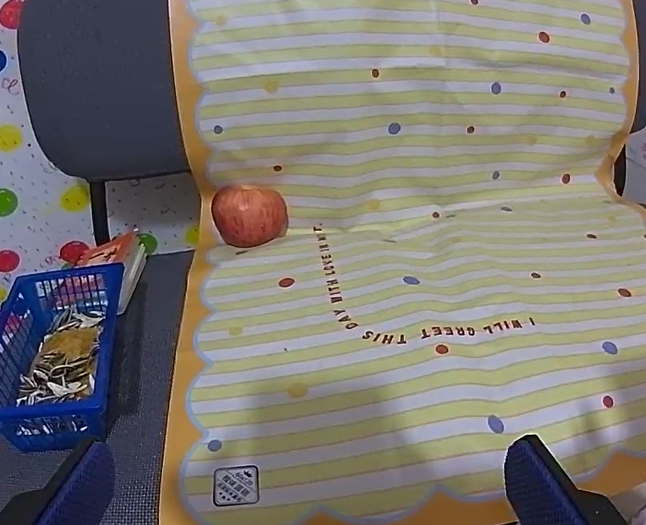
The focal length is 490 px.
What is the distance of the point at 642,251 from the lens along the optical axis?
49.1 centimetres

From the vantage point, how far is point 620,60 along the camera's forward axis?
1.735 feet

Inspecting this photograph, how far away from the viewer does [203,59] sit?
479 millimetres

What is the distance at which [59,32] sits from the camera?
44.8 cm

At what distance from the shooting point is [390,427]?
31.2 centimetres

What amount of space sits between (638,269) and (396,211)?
29.5 cm

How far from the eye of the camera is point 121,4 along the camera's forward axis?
1.477ft

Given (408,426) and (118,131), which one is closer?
(408,426)

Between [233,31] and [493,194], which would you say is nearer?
[233,31]

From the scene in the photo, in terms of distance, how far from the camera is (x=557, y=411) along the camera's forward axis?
0.32m

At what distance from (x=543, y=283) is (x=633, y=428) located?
0.17 meters

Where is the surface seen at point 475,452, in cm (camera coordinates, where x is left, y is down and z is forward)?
(-10.2, 12.3, 29.7)

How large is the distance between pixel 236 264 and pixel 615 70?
0.54 meters

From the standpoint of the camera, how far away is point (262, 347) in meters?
0.39

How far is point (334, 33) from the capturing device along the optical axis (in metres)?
0.48

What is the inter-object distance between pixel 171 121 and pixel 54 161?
0.487 ft

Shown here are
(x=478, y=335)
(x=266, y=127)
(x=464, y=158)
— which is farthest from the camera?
(x=464, y=158)

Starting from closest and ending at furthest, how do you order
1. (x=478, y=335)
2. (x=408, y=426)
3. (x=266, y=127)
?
(x=408, y=426) < (x=478, y=335) < (x=266, y=127)

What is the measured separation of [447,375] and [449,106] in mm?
329

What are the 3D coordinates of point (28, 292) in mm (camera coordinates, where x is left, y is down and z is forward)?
(264, 22, 386)

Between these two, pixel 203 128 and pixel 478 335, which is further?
pixel 203 128

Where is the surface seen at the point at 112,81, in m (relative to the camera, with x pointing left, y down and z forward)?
(0.225, -0.201, 0.475)

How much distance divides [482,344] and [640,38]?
0.51 metres
